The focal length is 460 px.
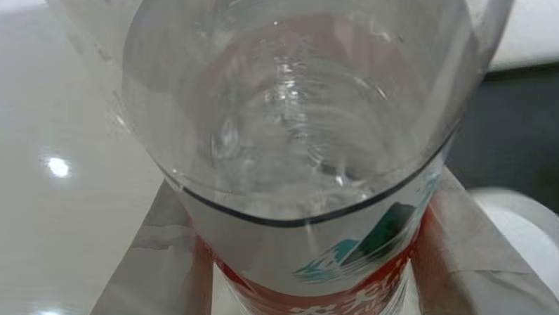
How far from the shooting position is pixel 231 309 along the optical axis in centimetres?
30.8

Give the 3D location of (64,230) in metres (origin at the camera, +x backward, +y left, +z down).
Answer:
(-0.364, 0.176, 0.060)

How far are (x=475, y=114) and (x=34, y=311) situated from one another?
1.275ft

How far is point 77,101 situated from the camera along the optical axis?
44.3cm

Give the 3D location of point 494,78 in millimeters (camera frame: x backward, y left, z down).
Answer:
(-423, -193, -71)

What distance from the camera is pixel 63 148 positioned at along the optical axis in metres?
0.412

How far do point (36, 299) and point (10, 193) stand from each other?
0.107 m

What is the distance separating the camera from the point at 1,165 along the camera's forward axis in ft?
1.324

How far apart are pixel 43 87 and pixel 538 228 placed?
1.512ft

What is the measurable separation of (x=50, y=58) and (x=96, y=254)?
243 mm

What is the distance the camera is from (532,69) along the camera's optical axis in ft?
1.394

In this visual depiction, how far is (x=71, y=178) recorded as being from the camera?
393 mm

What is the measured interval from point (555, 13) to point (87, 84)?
474 millimetres

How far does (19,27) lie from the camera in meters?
0.511

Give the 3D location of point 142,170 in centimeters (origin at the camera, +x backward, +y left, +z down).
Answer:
(-39.3, 11.9, 1.2)

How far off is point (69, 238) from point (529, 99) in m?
0.408

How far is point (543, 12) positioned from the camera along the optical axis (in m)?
0.473

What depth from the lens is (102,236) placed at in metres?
0.359
